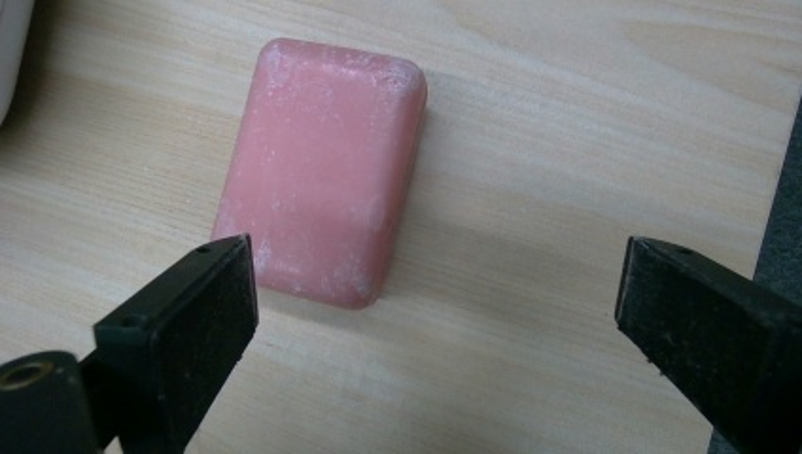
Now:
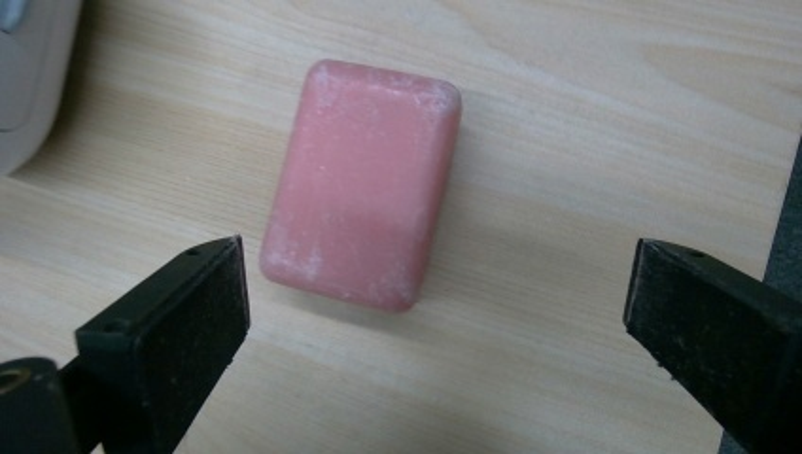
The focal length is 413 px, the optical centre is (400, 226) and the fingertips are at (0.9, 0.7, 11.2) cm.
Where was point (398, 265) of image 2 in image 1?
[352, 257]
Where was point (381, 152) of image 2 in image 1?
[335, 135]
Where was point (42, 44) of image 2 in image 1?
out of view
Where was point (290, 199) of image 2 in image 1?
[239, 187]
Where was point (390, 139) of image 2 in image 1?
[345, 121]
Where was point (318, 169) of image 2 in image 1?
[269, 154]
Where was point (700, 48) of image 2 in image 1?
[687, 25]
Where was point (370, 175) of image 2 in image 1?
[323, 160]
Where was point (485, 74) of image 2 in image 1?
[455, 55]
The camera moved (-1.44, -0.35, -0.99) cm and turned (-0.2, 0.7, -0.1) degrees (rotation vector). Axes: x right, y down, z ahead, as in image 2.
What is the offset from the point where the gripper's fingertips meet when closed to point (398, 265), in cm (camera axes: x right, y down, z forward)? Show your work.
Same point in image 1: (352, 257)
Lens distortion: small
Without the rotation = (352, 257) rotated by (0.2, -0.7, 0.1) degrees = (347, 256)
Disparity in x = 347 - 398 = -51 px
Pixels from centre = 347 - 400 = -53 px
Depth = (focal length · move right - pixels from centre · move ahead) / disparity = (413 · (-1.44) - (-53) · (-0.99)) / (-51) = (-594.72 - 52.47) / (-51) = -647.19 / (-51) = 12.7 cm
Right of the camera = (x - centre x) · depth / focal length = (398 - 400) · 12.7 / 413 = -0.1 cm
Down from the camera = (y - centre y) · depth / focal length = (265 - 226) · 12.7 / 413 = 1.2 cm
Offset = (right, down, depth) - fingertips = (-0.1, 1.2, 12.7) - (0.9, 0.7, 11.2) = (-1.0, 0.5, 1.5) cm
Between the fingers? maybe
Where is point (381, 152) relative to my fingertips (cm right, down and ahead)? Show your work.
Same point in image 1: (335, 135)
Lens distortion: small
Without the rotation = (335, 135) rotated by (0.2, -0.7, 0.1) degrees = (330, 133)
Disparity in x = 330 - 381 = -51 px
Pixels from centre = 330 - 400 = -70 px
Depth = (focal length · move right - pixels from centre · move ahead) / disparity = (413 · (-1.44) - (-70) · (-0.99)) / (-51) = (-594.72 - 69.3) / (-51) = -664.02 / (-51) = 13.0 cm
Right of the camera = (x - centre x) · depth / focal length = (381 - 400) · 13.0 / 413 = -0.6 cm
Down from the camera = (y - centre y) · depth / focal length = (152 - 226) · 13.0 / 413 = -2.3 cm
Offset = (right, down, depth) - fingertips = (-0.6, -2.3, 13.0) - (0.9, 0.7, 11.2) = (-1.5, -3.0, 1.8) cm
Between the fingers? no
